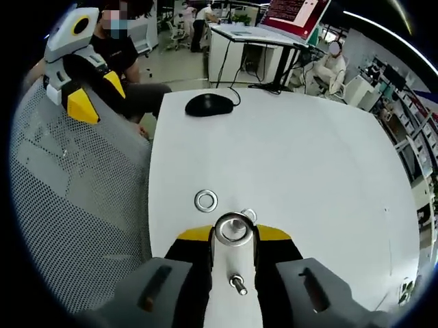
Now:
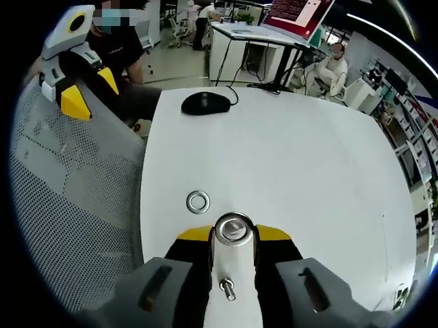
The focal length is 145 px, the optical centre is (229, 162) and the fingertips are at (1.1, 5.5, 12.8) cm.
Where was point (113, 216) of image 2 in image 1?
[119, 218]
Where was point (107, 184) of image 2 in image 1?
[112, 187]
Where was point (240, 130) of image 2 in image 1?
[243, 130]
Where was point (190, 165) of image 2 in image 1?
[196, 165]
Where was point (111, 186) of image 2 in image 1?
[117, 189]
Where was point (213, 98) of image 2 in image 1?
[216, 100]
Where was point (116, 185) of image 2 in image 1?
[121, 188]
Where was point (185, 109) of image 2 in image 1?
[189, 111]
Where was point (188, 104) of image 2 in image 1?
[192, 106]
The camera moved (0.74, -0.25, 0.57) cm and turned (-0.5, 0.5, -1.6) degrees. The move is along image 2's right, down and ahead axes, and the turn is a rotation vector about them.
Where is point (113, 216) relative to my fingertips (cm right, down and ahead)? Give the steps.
In image 1: (119, 218)
Lens distortion: too large to triangulate
Estimated depth: about 16.0 cm
Right of the camera: about -17.9 cm
Down from the camera: about 8.3 cm
Offset = (right, down, depth) - fingertips = (-17.9, 8.3, 16.0) - (1.1, 5.5, 12.8) = (-19.0, 2.8, 3.2) cm
Between the fingers? no
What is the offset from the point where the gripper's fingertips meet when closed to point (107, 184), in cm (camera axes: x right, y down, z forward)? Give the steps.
In image 1: (112, 187)
Lens distortion: too large to triangulate
Estimated depth: about 16.3 cm
Right of the camera: about -18.9 cm
Down from the camera: about 3.3 cm
Offset = (right, down, depth) - fingertips = (-18.9, 3.3, 16.3) - (1.1, 5.5, 12.8) = (-20.0, -2.2, 3.5) cm
Between the fingers? no
